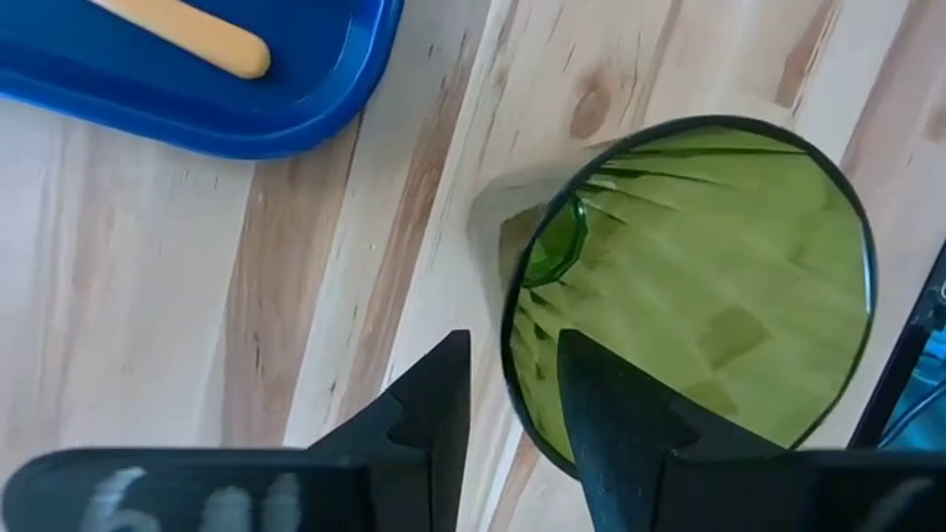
> How far forward along the approach axis does the tray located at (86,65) sit relative to the gripper's fingertips?
A) 2 inches
B) 3 inches
C) 5 inches
D) 1 inch
C)
> Which way should the end effector shift to line up with the tray, left or right?
A) left
B) right
A)
> In the gripper's own frame, what's the up/down move from the current aim to the tray?
A) 3 inches up
B) 3 inches down
A)
